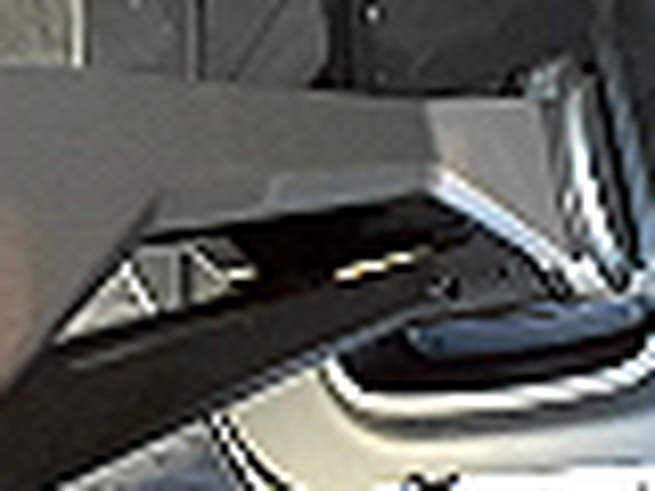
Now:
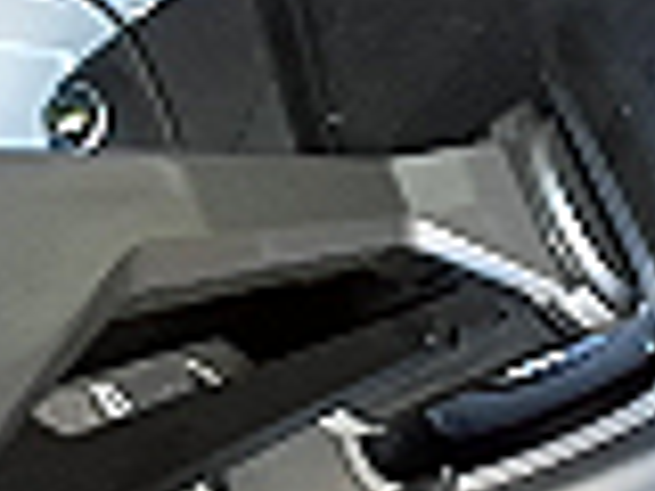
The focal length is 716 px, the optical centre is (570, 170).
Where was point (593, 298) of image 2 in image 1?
[593, 269]
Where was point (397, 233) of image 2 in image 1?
[420, 176]
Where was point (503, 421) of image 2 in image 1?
[481, 348]
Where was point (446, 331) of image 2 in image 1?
[447, 283]
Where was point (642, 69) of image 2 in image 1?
out of view
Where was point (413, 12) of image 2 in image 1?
out of view
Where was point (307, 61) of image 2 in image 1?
out of view
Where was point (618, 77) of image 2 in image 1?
out of view
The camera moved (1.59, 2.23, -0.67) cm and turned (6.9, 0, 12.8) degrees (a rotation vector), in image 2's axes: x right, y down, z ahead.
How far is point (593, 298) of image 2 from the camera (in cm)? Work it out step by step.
Same point in image 1: (593, 269)
Lens distortion: small
With the camera's turn undone = (593, 269) rotated by (-6.9, 0, -12.8) degrees = (625, 350)
Parallax in y = 350 − 298 = 52 px
Pixels from centre = 350 − 170 = 180 px
Depth = (focal length × move down − pixels from centre × move ahead) / parallax = (716 × 2.23 − 180 × (-0.67)) / 52 = (1596.68 − (-120.6)) / 52 = 1717.28 / 52 = 33.0 cm
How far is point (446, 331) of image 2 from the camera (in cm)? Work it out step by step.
Same point in image 1: (447, 283)
Lens distortion: small
With the camera's turn undone = (447, 283) rotated by (-6.9, 0, -12.8) degrees = (482, 398)
Parallax in y = 398 − 331 = 67 px
Pixels from centre = 398 − 170 = 228 px
Depth = (focal length × move down − pixels from centre × move ahead) / parallax = (716 × 2.23 − 228 × (-0.67)) / 67 = (1596.68 − (-152.76)) / 67 = 1749.44 / 67 = 26.1 cm
